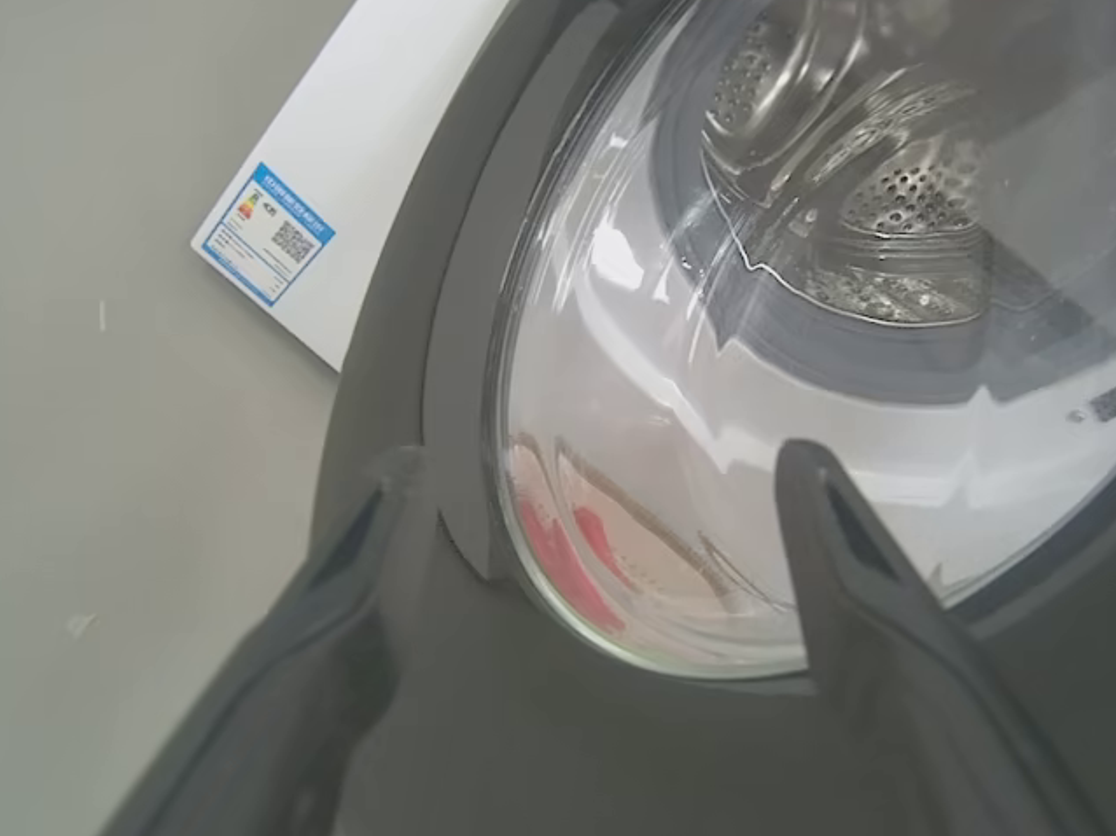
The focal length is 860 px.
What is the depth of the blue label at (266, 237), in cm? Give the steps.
Actual size ≈ 7.6 cm
Opposite edges: (228, 204), (305, 271)
Size in the image = √((305 − 228)² + (271 − 204)²) = 102 px
Distance = focal length × actual size ÷ size in the image = 860 × 7.6 ÷ 102 = 64.1 cm
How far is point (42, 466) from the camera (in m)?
0.563
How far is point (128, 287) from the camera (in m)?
0.667
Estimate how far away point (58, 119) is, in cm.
69.3
